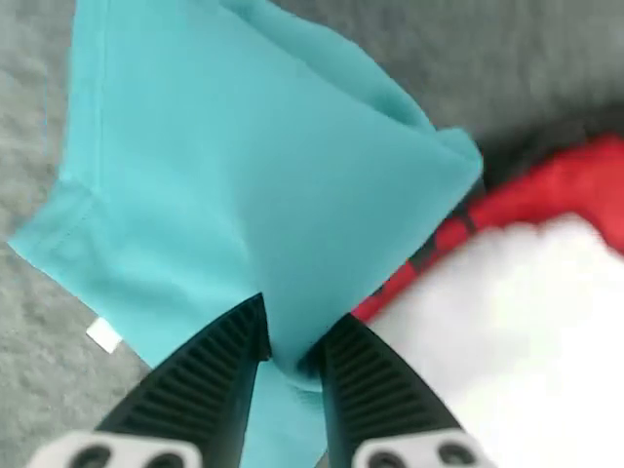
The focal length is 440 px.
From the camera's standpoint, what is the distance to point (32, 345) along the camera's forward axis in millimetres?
241

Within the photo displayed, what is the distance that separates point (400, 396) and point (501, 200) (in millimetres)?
114

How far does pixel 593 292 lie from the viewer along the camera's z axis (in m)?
0.167

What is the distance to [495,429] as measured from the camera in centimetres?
18.8

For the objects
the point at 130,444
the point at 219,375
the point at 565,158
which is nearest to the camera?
the point at 130,444

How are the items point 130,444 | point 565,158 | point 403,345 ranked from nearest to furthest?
point 130,444 < point 565,158 < point 403,345

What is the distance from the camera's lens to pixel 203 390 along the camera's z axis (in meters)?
0.090

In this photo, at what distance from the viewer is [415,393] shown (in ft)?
0.296

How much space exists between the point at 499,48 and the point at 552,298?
0.356ft

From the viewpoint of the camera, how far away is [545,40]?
191 mm

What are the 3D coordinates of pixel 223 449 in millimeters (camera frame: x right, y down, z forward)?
(-18, 40, 82)

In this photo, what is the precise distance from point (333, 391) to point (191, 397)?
0.096 feet

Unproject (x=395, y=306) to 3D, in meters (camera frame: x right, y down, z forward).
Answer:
(0.034, 0.033, 0.198)

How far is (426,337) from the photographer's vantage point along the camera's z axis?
19.3 cm

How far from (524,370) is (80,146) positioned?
21.3 centimetres

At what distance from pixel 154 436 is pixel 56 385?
0.218 metres

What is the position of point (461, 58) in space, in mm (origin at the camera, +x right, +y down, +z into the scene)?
(61, -77, 193)

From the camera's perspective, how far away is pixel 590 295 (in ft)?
0.549

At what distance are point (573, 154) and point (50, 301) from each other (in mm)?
256

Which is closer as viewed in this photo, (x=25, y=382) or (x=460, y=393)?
(x=460, y=393)

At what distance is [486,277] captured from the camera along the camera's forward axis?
17.9 cm

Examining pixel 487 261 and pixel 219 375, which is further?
pixel 487 261
